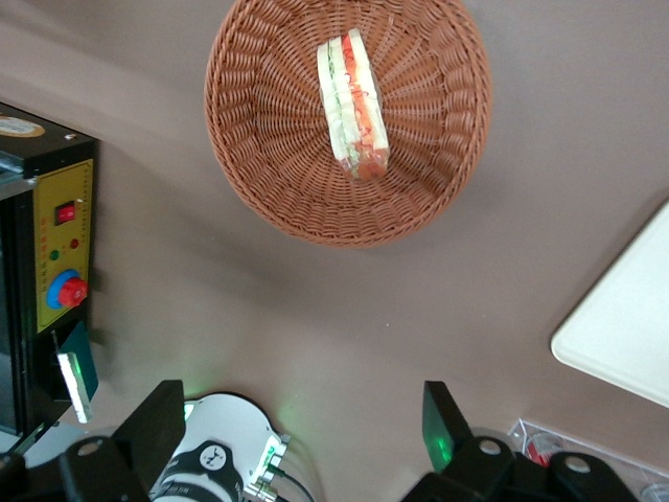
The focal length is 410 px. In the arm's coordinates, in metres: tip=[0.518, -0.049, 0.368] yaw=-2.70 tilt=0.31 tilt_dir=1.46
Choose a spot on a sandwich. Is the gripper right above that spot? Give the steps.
Sandwich: pixel (354, 105)
Spot straight below the gripper: (372, 178)
Gap right in the picture ≈ -0.011 m
Gap up in the picture ≈ 0.088 m
Picture right, in the arm's axes = (cos(yaw), sin(yaw)) = (cos(-2.70), sin(-2.70)) = (-0.904, -0.427)
Picture up, in the arm's axes = (-sin(yaw), cos(yaw)) = (0.427, -0.904)
Move = gap right · picture right + gap up · picture up = -0.011 · (-0.904, -0.427) + 0.088 · (0.427, -0.904) = (0.048, -0.075) m
Target = tip + move = (0.518, -0.049) + (0.048, -0.075) = (0.566, -0.124) m
Length of the move = √(0.048² + (-0.075)²) = 0.089 m
Lined up (within 0.02 m)? 0.089 ≥ 0.02, so no
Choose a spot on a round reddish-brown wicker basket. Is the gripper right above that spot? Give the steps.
Round reddish-brown wicker basket: pixel (262, 157)
Spot straight below the gripper: (372, 178)
Gap right in the picture ≈ -0.133 m
Gap up in the picture ≈ 0.022 m
Picture right, in the arm's axes = (cos(yaw), sin(yaw)) = (cos(-2.70), sin(-2.70)) = (-0.904, -0.427)
Picture up, in the arm's axes = (-sin(yaw), cos(yaw)) = (0.427, -0.904)
Move = gap right · picture right + gap up · picture up = -0.133 · (-0.904, -0.427) + 0.022 · (0.427, -0.904) = (0.130, 0.037) m
Target = tip + move = (0.518, -0.049) + (0.130, 0.037) = (0.648, -0.012) m
Length of the move = √(0.130² + 0.037²) = 0.135 m
Lined up (within 0.02 m)? 0.135 ≥ 0.02, so no
